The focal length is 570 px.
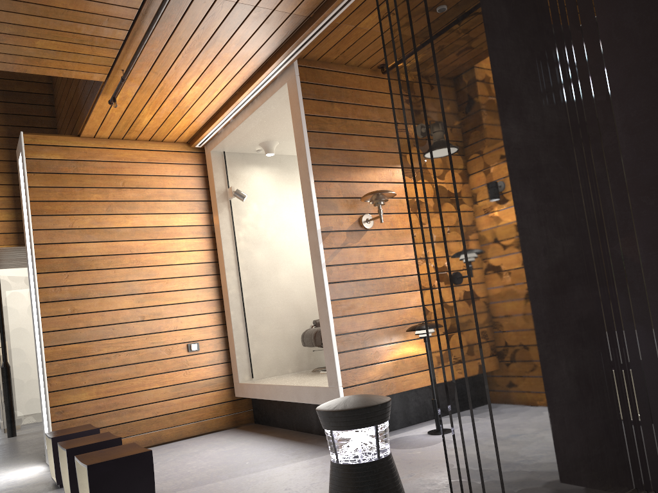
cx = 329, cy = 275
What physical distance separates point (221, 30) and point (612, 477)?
356cm

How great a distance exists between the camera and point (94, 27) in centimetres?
370

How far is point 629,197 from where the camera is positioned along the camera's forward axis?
89.2 inches

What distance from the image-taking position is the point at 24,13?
11.3 feet

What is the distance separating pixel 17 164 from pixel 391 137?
4181 mm

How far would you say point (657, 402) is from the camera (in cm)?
216

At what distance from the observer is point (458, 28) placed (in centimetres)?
186

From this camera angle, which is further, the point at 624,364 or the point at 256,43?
the point at 256,43

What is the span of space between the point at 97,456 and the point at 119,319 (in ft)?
7.87

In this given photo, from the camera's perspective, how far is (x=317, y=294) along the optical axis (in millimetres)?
4434

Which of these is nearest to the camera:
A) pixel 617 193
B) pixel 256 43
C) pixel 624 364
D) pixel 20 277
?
pixel 624 364

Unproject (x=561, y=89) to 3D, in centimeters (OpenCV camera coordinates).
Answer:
(86, -69, 212)

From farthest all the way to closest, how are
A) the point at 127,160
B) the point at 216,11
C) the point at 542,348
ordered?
the point at 127,160 > the point at 216,11 > the point at 542,348

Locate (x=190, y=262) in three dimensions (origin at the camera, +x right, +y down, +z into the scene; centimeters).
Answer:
(-144, -13, 593)

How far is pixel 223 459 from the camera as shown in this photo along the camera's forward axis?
14.8 feet

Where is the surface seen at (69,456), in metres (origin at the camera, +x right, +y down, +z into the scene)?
(-1.66, 1.16, 3.63)

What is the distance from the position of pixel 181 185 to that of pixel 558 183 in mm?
4662

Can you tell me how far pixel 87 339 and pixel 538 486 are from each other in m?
4.57

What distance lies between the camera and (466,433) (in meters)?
1.80

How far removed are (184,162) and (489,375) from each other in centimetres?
502

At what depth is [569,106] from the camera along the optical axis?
2130 millimetres

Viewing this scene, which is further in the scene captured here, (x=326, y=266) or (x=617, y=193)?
(x=326, y=266)

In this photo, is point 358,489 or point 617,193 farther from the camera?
point 617,193
